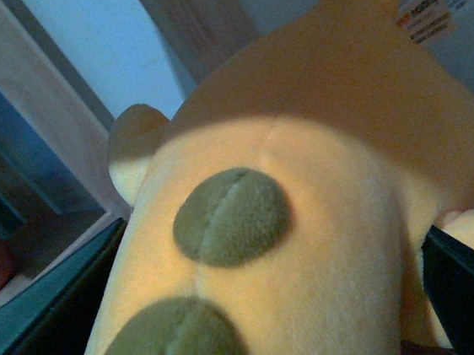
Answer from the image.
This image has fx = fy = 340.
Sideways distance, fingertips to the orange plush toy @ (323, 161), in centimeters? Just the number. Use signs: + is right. +1.1
